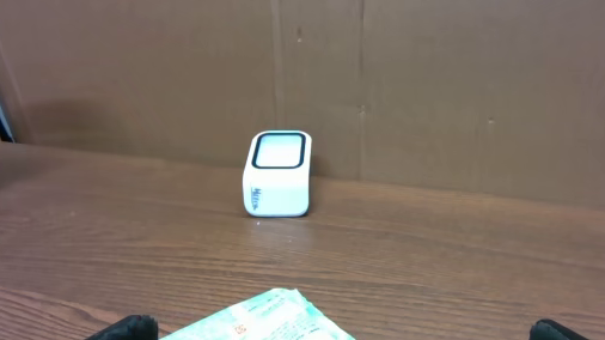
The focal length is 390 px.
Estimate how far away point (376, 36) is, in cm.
56.2
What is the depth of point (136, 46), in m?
0.691
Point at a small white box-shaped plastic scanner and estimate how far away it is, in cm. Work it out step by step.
Pixel: (276, 172)
Opposite edges: (244, 173), (309, 173)
Span in pixels = 309 - 244 = 65 px
Real span: about 8.7 cm
Depth = focal length * real span / span in pixels = 390 * 8.7 / 65 = 52.2 cm
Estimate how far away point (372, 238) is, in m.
0.487
